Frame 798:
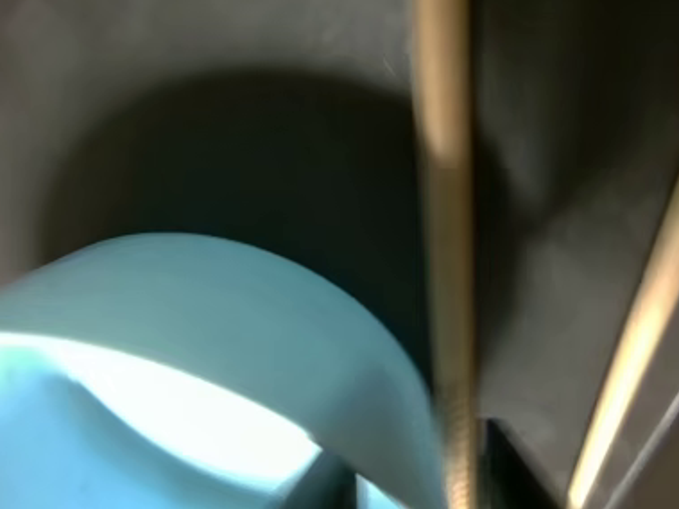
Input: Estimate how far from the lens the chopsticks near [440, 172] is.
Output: 10.1 cm
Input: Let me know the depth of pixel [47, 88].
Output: 11.3 cm
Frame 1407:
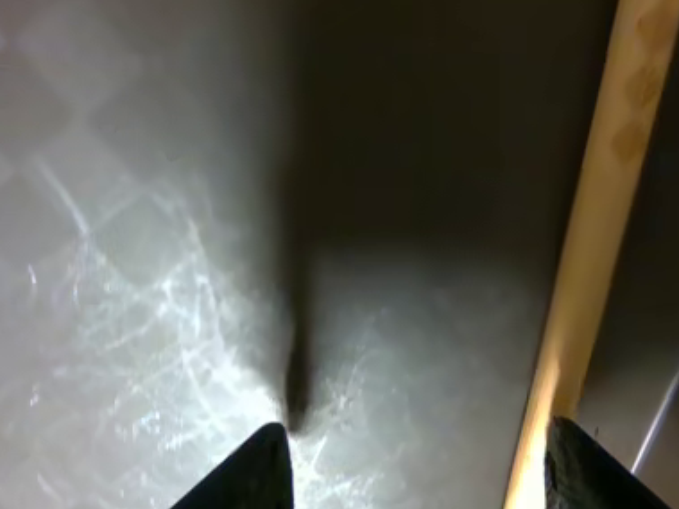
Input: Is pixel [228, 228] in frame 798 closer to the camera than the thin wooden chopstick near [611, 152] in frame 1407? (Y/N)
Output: N
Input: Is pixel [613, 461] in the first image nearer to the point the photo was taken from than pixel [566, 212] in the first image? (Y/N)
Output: N
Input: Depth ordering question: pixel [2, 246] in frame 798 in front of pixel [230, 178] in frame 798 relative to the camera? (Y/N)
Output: N
